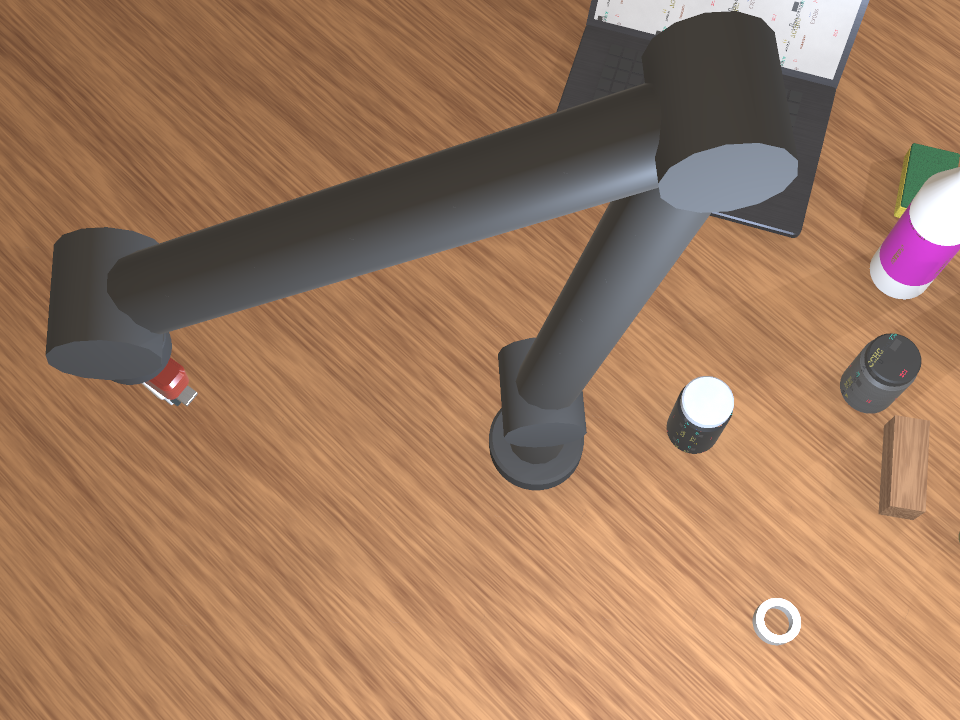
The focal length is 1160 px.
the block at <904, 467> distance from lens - 1.33 meters.
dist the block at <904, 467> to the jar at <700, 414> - 0.26 meters.
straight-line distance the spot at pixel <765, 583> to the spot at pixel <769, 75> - 0.78 meters.
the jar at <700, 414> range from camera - 1.28 meters.
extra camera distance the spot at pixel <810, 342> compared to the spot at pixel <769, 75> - 0.73 meters.
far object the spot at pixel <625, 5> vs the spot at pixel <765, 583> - The spot at pixel <625, 5>.
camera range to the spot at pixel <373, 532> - 1.35 meters.
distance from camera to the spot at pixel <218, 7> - 1.61 meters.
